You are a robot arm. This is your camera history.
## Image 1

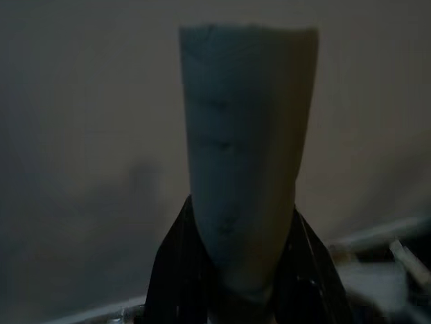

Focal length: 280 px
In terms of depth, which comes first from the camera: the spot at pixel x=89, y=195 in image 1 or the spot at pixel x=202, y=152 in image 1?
spot at pixel x=202, y=152 in image 1

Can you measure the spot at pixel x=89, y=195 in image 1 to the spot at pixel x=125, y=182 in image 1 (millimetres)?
42

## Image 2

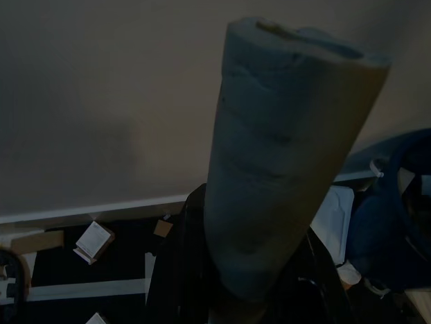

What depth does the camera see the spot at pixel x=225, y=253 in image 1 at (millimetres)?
67

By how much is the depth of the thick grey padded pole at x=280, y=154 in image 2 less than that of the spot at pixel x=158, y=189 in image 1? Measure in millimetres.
261

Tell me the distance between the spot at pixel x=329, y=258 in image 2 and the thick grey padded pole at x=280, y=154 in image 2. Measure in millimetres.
33

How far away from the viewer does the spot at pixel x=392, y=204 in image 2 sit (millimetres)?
423

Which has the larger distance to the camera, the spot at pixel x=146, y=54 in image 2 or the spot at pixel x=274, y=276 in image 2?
spot at pixel x=146, y=54 in image 2

